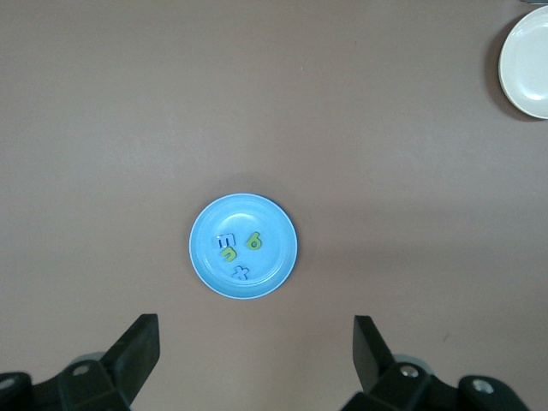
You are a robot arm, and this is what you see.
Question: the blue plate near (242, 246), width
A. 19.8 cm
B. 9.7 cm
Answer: A. 19.8 cm

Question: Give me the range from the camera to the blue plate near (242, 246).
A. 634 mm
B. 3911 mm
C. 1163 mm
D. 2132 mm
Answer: A. 634 mm

